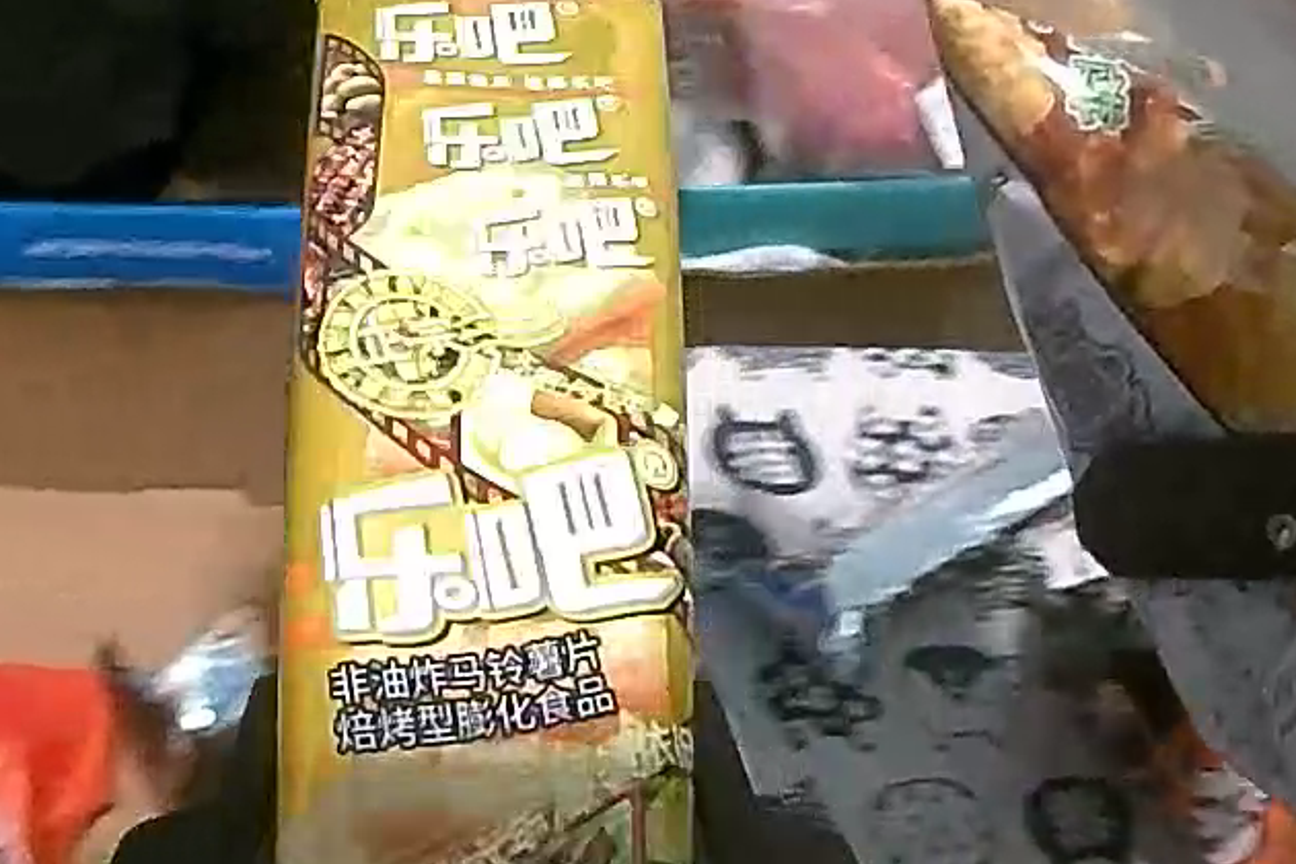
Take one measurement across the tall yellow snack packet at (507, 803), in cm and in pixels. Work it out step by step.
Physical span ≈ 3.2 cm
Edges: (280, 803), (690, 803)
Apparent span = 690 − 280 = 410 px
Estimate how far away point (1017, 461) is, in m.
0.382
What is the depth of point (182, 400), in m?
0.340
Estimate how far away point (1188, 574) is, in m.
0.152
